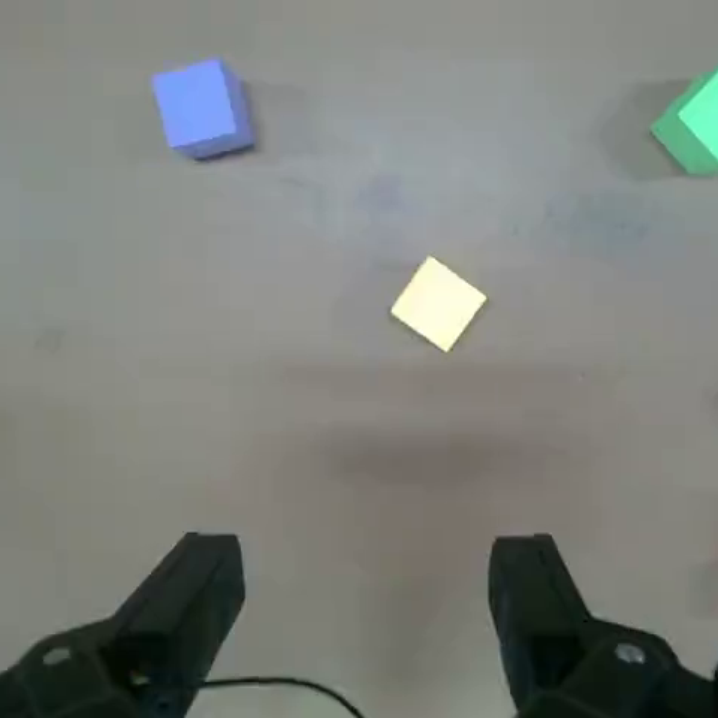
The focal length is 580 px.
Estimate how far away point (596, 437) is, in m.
0.589
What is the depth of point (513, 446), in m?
0.591
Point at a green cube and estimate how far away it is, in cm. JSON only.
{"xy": [715, 114], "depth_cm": 48.2}
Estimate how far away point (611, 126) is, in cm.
53.5
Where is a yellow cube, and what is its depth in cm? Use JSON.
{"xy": [440, 304], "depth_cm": 50.2}
